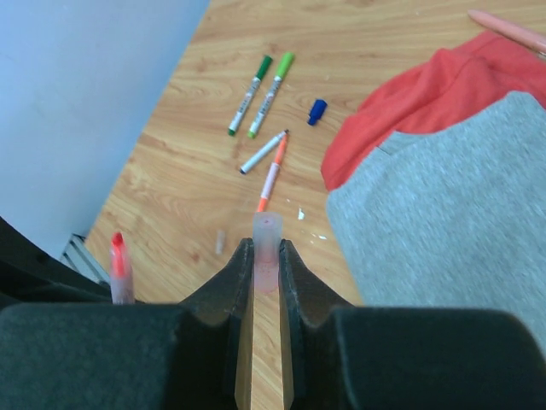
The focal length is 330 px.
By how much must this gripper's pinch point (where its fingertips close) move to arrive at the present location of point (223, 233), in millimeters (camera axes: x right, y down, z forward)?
(-58, 22, 302)

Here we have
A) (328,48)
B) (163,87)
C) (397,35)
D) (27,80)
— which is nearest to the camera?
(397,35)

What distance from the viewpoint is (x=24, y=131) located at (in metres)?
0.619

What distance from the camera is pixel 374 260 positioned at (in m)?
0.283

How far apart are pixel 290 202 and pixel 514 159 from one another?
22.7 centimetres

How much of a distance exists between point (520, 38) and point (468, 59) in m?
0.053

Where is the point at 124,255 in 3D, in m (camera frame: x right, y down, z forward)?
(-0.069, 0.025, 0.156)

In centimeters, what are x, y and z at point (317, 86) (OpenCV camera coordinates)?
(6.3, -15.6, 44.5)

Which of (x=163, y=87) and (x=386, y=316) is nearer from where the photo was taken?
(x=386, y=316)

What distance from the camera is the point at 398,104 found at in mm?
326

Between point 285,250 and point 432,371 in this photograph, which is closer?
point 432,371

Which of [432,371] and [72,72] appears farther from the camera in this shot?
[72,72]

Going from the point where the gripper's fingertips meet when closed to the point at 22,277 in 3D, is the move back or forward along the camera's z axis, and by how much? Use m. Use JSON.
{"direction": "forward", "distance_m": 0.035}

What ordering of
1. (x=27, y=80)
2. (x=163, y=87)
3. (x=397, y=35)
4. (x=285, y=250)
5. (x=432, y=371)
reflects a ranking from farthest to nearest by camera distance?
1. (x=163, y=87)
2. (x=27, y=80)
3. (x=397, y=35)
4. (x=285, y=250)
5. (x=432, y=371)

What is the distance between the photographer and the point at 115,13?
66.7 centimetres

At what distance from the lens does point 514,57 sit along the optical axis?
0.287 m

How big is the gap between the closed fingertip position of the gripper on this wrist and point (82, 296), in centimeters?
11.9

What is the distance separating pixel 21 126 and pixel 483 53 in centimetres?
73.1

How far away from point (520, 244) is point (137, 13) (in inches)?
30.68

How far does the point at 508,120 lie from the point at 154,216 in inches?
19.75

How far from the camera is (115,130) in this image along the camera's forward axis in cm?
72.9

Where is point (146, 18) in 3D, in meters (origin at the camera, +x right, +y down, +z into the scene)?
(-0.267, -0.397, 0.707)

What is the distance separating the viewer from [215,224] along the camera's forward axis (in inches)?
18.45

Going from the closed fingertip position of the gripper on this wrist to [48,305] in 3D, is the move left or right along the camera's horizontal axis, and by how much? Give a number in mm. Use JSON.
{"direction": "left", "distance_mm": 17}

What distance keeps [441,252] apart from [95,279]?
58.5 cm

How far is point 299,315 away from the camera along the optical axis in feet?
0.225

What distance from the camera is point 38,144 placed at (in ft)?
2.100
